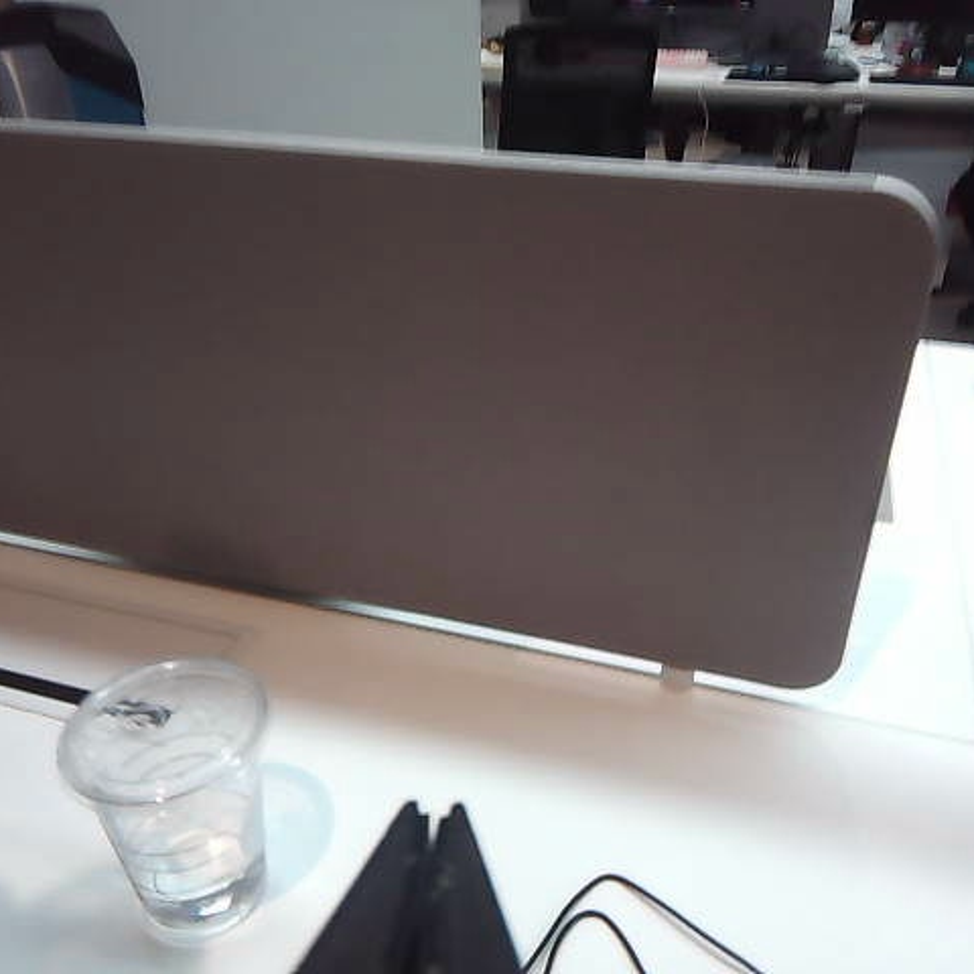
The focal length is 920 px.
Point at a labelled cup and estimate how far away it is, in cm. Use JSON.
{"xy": [175, 794], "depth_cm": 42.1}
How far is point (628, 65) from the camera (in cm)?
270.6
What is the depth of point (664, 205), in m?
0.478
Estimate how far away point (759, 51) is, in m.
3.475
